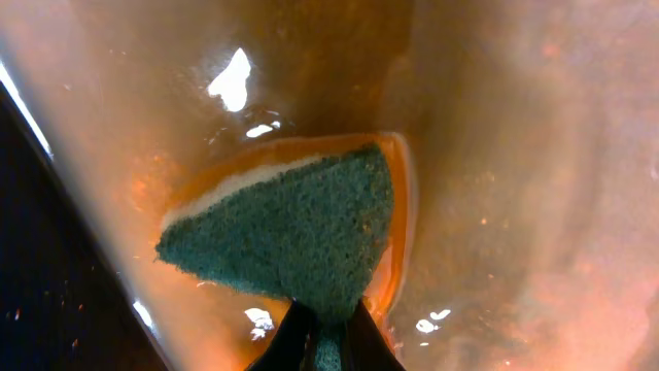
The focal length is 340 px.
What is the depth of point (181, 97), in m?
0.07
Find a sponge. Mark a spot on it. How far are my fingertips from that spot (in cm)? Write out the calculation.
Where the fingertips would meet: at (325, 306), depth ≈ 9.5 cm
Sponge: at (286, 240), depth ≈ 7.6 cm
Forward = object depth − fingertip depth = 7.6 − 9.5 = -1.9 cm
Right of the fingertips ≈ -0.9 cm
Down from the fingertips ≈ -2.2 cm
Straight-line distance = √(forward² + right² + down²) = √((-1.9)² + (-0.9)² + (-2.2)²) = 3.0 cm
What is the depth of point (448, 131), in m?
0.07
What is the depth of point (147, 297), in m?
0.09
